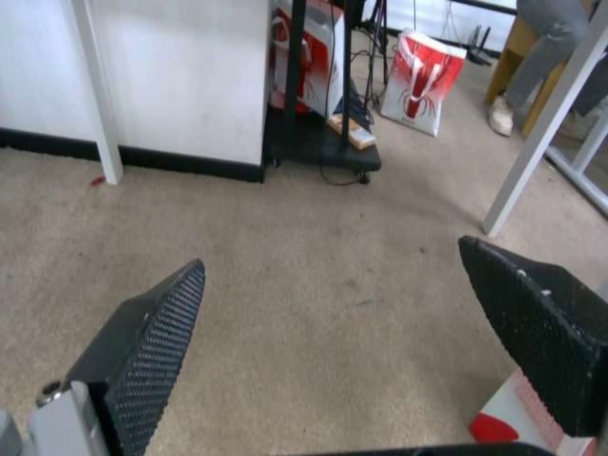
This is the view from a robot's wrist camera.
Question: is the spot at column 433, row 313 further away than 150 centimetres from cam
Answer: no

Question: distance from camera to the spot at column 23, row 246?
Answer: approximately 70.8 centimetres

Question: Camera distance of the spot at column 177, row 155?
Answer: approximately 94.5 centimetres

Question: Work out how far the spot at column 57, row 301 is from the spot at column 356, row 402.
Answer: approximately 64.1 centimetres

Question: Depth estimate for the spot at column 57, row 301, please.
Answer: approximately 63.7 centimetres

Question: What's the camera's distance to the spot at column 415, row 116?
Answer: approximately 145.8 centimetres

